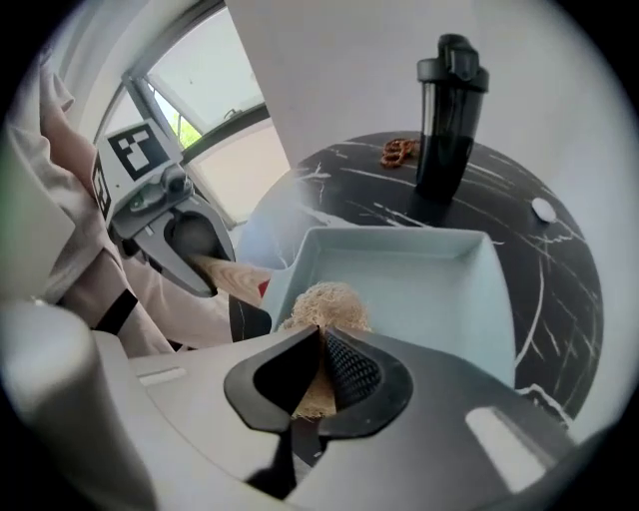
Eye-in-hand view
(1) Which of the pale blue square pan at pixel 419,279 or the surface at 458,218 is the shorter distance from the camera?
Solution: pale blue square pan at pixel 419,279
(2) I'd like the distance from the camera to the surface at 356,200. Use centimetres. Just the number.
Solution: 23.9
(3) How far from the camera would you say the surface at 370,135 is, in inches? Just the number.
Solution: 16.9
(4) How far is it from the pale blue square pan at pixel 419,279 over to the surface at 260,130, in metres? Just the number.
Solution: 1.158
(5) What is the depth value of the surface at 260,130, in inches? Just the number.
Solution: 31.0
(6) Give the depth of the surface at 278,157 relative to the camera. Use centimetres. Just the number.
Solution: 94.4
